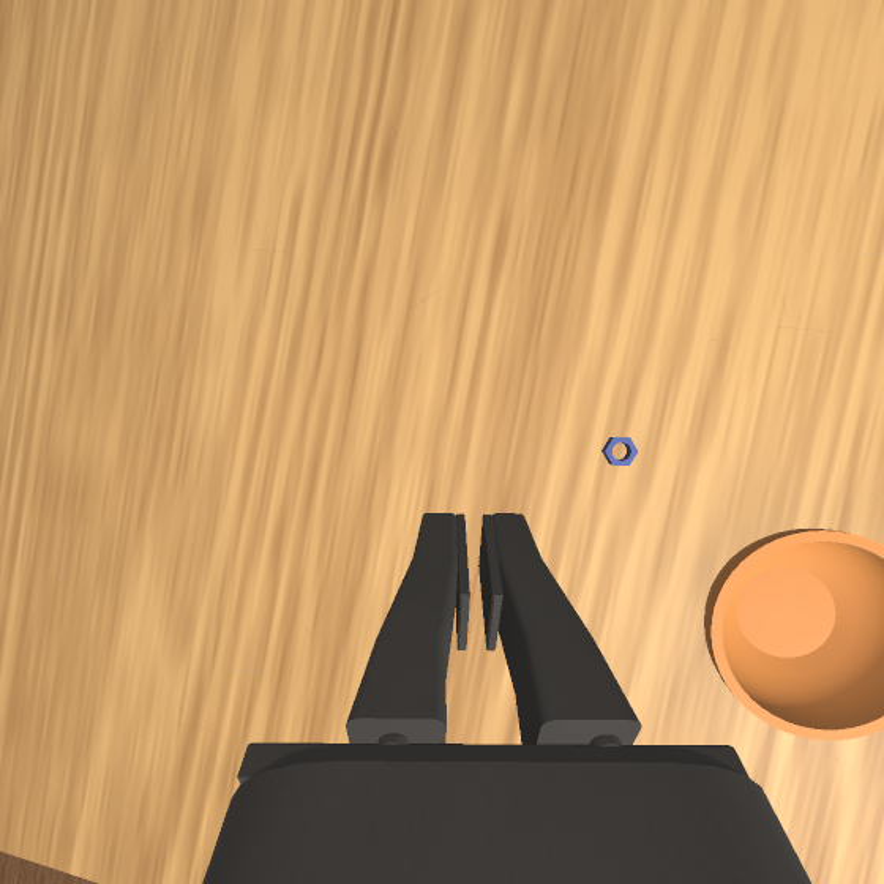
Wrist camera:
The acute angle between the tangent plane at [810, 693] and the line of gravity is 45°.
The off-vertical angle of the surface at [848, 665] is 54°.
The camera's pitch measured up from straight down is 7°.
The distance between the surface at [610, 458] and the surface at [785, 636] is 4.4in.
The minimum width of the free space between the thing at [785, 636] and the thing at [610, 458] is 2.2in.
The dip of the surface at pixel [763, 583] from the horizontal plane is 1°.
